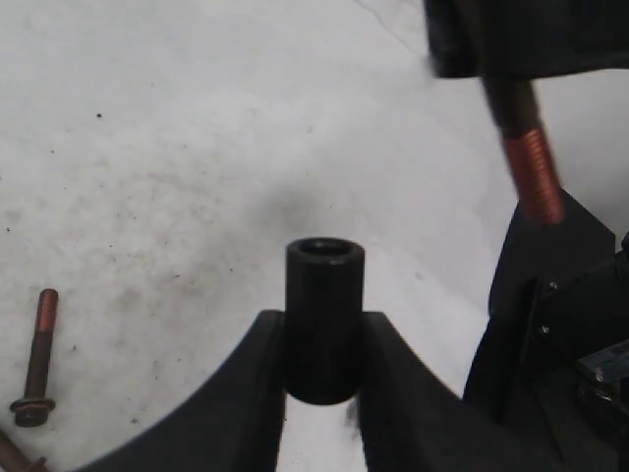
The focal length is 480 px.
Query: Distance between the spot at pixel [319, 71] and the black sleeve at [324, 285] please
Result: About 49.6 centimetres
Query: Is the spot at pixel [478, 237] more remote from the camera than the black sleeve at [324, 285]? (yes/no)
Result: Yes
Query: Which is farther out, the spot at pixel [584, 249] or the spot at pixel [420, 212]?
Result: The spot at pixel [584, 249]
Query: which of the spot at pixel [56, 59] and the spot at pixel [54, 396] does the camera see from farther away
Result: The spot at pixel [56, 59]
